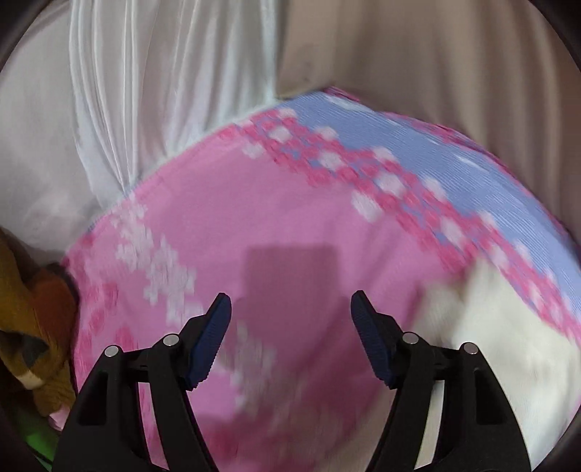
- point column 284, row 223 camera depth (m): 0.25
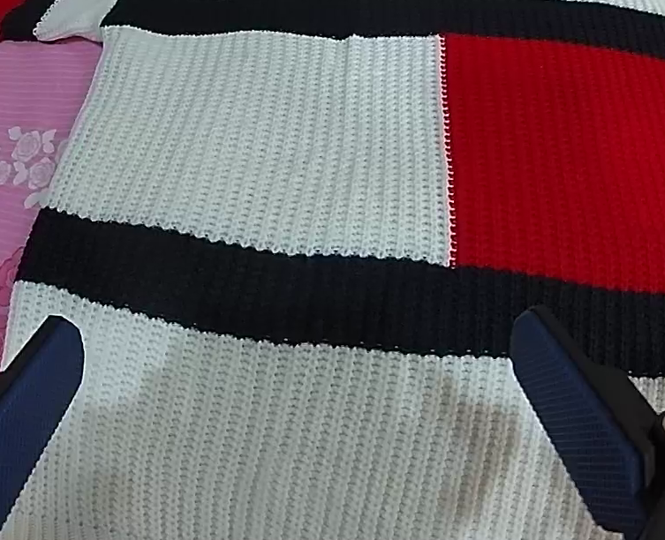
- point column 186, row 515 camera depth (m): 0.21
